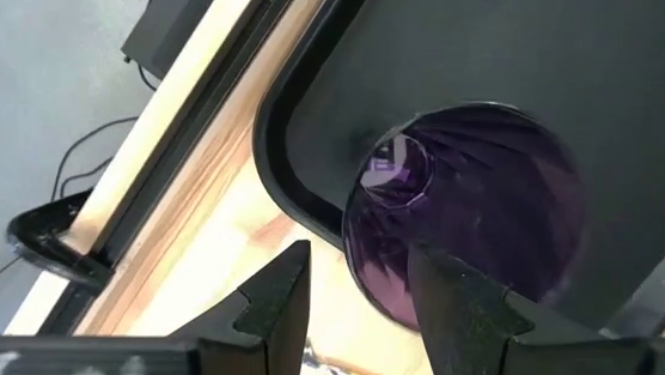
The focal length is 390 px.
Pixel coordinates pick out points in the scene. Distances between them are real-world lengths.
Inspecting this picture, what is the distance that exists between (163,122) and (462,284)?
24.9cm

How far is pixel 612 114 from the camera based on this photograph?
29.3 centimetres

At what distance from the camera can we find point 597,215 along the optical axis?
0.307 metres

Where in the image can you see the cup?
[463,212]

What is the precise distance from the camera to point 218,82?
10.47 inches

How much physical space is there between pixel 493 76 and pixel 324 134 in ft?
0.433

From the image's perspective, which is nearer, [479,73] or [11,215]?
[479,73]

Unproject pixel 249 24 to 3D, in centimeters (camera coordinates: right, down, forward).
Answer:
(-5.6, -10.9, 25.9)

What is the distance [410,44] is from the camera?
28.1 centimetres

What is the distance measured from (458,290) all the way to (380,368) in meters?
0.285

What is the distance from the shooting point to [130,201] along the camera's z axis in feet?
0.932

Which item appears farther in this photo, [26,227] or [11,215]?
[11,215]

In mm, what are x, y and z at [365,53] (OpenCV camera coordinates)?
(24, -97, 281)

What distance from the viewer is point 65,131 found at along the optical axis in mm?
1102

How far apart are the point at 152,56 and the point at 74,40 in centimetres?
66.0

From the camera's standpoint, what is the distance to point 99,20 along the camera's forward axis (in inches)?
41.79

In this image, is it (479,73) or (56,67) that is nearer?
(479,73)

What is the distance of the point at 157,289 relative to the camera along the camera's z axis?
30.8 cm
